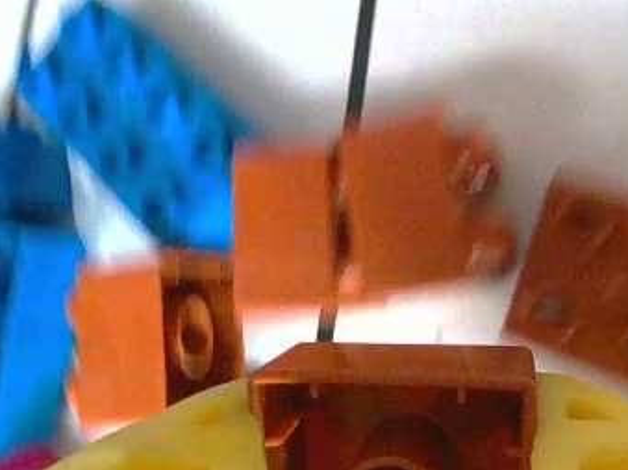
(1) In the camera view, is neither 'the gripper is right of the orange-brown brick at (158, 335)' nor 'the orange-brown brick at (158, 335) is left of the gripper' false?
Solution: yes
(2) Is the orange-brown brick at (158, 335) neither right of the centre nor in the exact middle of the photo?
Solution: yes
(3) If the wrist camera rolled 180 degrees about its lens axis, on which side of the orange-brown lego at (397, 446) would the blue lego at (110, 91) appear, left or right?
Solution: right
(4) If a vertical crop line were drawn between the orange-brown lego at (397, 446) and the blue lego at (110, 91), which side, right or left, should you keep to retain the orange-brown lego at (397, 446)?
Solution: right
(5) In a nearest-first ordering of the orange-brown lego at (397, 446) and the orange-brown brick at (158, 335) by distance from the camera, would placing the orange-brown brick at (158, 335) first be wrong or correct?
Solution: wrong
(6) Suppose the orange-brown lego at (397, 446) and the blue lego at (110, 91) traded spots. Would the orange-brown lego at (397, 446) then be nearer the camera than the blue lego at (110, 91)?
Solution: no
